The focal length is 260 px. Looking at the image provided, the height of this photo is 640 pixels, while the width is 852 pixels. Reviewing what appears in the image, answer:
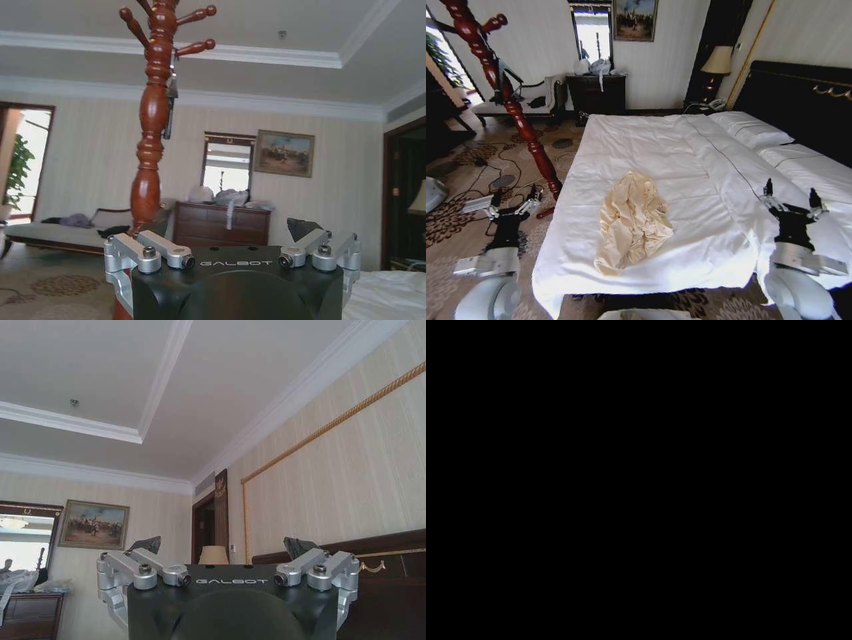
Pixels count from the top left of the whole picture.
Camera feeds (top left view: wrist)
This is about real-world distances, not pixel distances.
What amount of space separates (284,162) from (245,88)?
1182 mm

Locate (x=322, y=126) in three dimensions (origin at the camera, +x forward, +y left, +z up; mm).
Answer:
(3826, -1570, 542)

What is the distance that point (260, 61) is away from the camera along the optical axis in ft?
9.562

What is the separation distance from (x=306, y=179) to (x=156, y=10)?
3.405m

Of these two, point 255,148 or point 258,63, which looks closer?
point 258,63

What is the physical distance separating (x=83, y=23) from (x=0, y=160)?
2.959 metres

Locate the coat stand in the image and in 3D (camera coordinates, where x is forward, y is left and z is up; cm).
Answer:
[153,114], at (70.7, 16.3, 13.2)

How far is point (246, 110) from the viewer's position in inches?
154.12

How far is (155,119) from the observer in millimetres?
710

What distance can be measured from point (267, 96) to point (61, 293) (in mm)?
3407

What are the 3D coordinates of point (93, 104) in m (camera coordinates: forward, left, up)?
(4.051, 1.878, 0.906)

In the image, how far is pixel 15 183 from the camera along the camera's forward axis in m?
4.947

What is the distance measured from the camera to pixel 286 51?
2.899 meters

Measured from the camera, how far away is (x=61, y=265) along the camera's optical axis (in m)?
3.046

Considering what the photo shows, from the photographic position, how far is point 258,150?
3.802m

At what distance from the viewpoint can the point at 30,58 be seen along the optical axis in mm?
3421

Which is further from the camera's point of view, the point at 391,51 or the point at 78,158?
the point at 78,158
